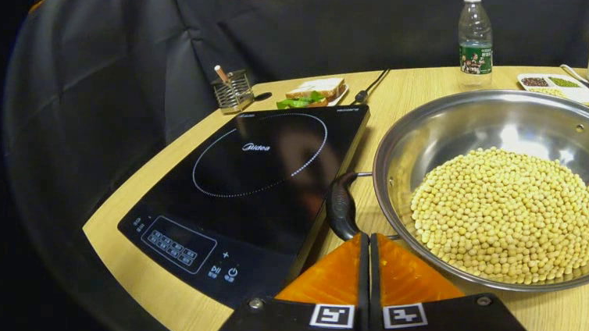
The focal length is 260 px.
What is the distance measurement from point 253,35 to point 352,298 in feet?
2.811

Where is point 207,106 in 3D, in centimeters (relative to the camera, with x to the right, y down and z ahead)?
(-36.3, -24.7, 94.4)

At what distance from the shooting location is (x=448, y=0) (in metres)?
0.409

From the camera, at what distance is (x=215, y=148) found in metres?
0.378

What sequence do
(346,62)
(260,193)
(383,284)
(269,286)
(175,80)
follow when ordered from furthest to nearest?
1. (175,80)
2. (346,62)
3. (260,193)
4. (269,286)
5. (383,284)

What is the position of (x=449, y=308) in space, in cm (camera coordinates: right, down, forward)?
(4.6, 5.9, 6.0)

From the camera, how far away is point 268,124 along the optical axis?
0.390 meters

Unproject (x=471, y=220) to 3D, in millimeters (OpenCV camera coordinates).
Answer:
(150, 63, 177)

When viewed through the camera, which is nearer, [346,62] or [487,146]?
[487,146]

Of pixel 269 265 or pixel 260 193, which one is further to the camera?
pixel 260 193

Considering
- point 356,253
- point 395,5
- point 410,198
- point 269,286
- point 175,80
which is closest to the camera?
point 356,253

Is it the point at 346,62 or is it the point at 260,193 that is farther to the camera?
the point at 346,62

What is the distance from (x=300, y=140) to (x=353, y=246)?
21.3 cm

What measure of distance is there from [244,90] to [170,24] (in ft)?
1.776

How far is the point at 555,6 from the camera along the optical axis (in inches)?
9.22

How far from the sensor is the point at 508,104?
20.8cm

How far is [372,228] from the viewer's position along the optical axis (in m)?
0.230

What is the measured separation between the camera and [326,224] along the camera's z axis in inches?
9.90

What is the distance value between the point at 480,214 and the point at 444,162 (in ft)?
0.281

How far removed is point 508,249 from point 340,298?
0.160m

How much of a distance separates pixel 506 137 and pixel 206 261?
0.356 metres

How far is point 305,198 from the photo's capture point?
9.09 inches

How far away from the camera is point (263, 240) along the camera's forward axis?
20.4 cm
